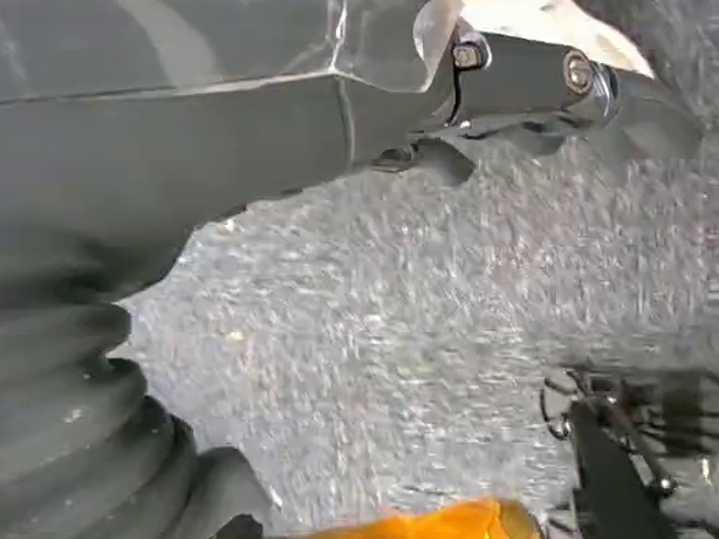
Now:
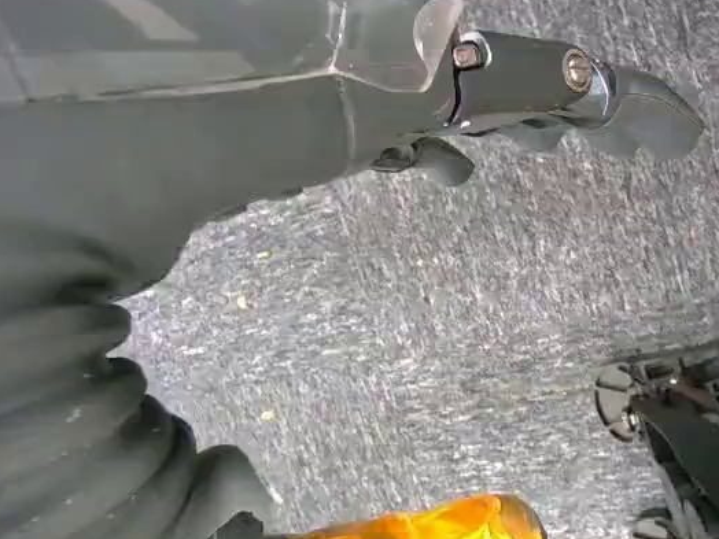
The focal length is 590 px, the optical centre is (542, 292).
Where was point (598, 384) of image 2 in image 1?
[546, 383]
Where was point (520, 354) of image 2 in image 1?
[481, 337]
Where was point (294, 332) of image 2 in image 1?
[274, 265]
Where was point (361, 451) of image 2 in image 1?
[318, 389]
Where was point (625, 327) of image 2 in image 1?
[581, 336]
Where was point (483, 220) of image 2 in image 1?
[472, 205]
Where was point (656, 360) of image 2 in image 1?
[602, 374]
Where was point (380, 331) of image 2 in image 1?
[356, 283]
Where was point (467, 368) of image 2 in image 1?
[430, 337]
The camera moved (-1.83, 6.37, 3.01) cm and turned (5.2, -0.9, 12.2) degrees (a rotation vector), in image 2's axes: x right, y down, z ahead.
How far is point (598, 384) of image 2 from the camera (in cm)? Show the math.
Same point in image 1: (546, 383)
Lens distortion: small
Without the rotation = (546, 383) rotated by (-5.2, 0.9, -12.2) degrees = (581, 434)
Disparity in y = 434 − 384 = 50 px
Pixels from centre = 434 − 292 = 142 px
Depth = (focal length × move down − pixels from centre × move ahead) / disparity = (590 × 6.37 − 142 × 3.01) / 50 = (3758.3 − 427.42) / 50 = 3330.88 / 50 = 66.6 cm
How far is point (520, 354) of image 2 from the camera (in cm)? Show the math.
Same point in image 1: (481, 337)
Lens distortion: small
Without the rotation = (481, 337) rotated by (-5.2, 0.9, -12.2) degrees = (506, 402)
Disparity in y = 402 − 354 = 48 px
Pixels from centre = 402 − 292 = 110 px
Depth = (focal length × move down − pixels from centre × move ahead) / disparity = (590 × 6.37 − 110 × 3.01) / 48 = (3758.3 − 331.1) / 48 = 3427.2 / 48 = 71.4 cm
